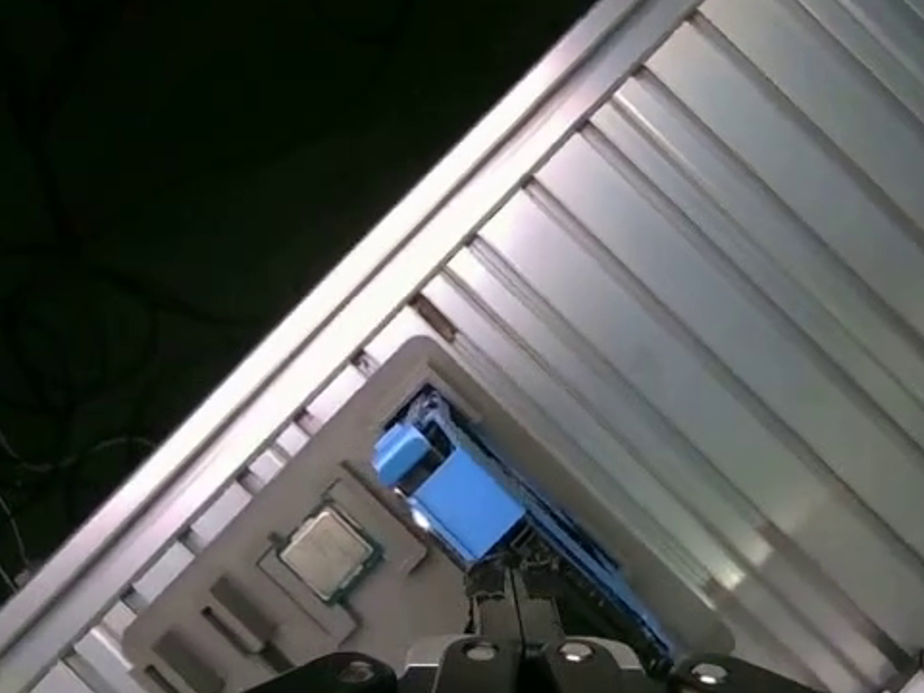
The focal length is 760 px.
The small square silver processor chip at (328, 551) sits 35 centimetres from the camera.
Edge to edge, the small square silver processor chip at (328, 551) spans 3 centimetres.
